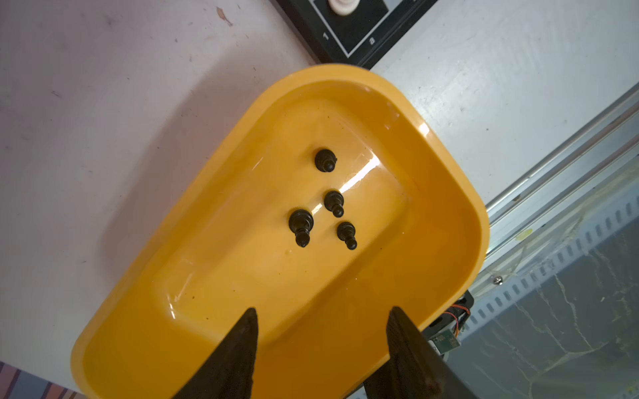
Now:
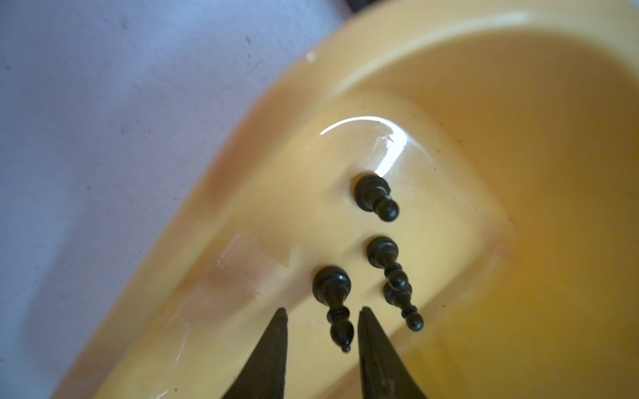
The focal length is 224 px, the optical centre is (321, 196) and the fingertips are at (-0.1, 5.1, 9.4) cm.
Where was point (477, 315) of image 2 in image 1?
[401, 251]
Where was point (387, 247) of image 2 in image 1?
[335, 195]
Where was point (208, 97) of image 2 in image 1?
[230, 98]
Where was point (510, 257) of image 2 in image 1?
[418, 211]
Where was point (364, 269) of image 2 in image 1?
[322, 212]
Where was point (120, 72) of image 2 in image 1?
[185, 83]
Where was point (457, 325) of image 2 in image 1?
[389, 261]
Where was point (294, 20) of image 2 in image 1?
[280, 59]
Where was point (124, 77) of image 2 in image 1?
[186, 85]
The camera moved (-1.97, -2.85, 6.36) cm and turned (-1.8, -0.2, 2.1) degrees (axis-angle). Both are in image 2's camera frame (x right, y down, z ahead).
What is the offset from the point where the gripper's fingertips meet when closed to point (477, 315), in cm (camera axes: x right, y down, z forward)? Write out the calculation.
Same point in image 1: (401, 251)
Lens distortion: small
Corrected for the turn = (401, 251) rotated by (1.8, 0.2, -2.1) degrees = (403, 241)
Parallax in x = 403 − 477 = -74 px
Pixels from centre = 403 − 321 = 82 px
Depth = (focal length × move right − pixels from centre × move ahead) / parallax = (224 × (-1.97) − 82 × 6.36) / (-74) = (-441.28 − 521.52) / (-74) = -962.8 / (-74) = 13.0 cm
Right of the camera ≈ 9.1 cm
Down from the camera ≈ 6.5 cm
Offset = (right, down, depth) − fingertips = (9.1, 6.5, 13.0) − (-0.1, 5.1, 9.4) = (9.2, 1.4, 3.6) cm
Is that point where the fingertips would close? no
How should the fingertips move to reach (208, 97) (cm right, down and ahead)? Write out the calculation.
Same point in image 1: (230, 98)
Lens distortion: small, but non-square pixels can throw off triangulation
Depth by eye ≈ 8.3 cm
Right of the camera ≈ -4.2 cm
Down from the camera ≈ -3.4 cm
Offset = (right, down, depth) − fingertips = (-4.2, -3.4, 8.3) − (-0.1, 5.1, 9.4) = (-4.1, -8.5, -1.1) cm
Is that point where the fingertips would close? no
